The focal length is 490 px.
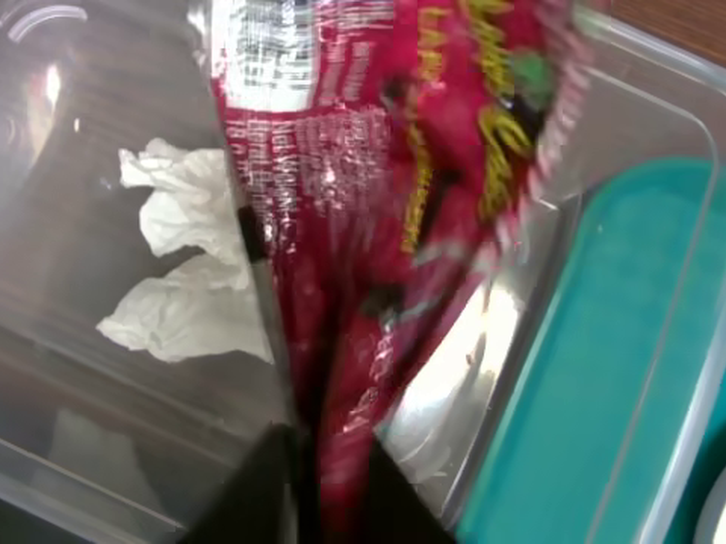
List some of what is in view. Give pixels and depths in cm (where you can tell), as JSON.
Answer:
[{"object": "crumpled white napkin", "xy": [192, 272], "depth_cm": 20.7}, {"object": "red-and-white wrapper", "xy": [366, 197]}]

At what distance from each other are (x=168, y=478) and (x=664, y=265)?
25.1 centimetres

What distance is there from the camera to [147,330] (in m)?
0.207

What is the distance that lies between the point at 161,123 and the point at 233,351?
0.116 m

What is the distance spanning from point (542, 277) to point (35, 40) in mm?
272

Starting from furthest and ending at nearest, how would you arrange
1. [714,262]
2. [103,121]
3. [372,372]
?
1. [103,121]
2. [714,262]
3. [372,372]

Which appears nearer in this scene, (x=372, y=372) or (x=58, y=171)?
(x=372, y=372)

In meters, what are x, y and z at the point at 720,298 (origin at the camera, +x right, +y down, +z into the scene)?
(0.096, 0.007, 0.139)

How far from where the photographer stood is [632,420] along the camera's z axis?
23.5cm

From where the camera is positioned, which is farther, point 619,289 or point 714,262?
point 619,289

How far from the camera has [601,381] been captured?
236mm

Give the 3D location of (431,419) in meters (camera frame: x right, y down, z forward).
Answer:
(0.030, 0.066, 0.224)

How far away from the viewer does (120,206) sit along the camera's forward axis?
0.224 metres

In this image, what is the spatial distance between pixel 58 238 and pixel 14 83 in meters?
0.081

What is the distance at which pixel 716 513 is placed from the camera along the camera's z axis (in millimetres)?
222

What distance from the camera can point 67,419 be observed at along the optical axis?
20.9cm

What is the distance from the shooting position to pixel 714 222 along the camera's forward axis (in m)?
0.148

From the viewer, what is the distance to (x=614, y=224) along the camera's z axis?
0.243 meters
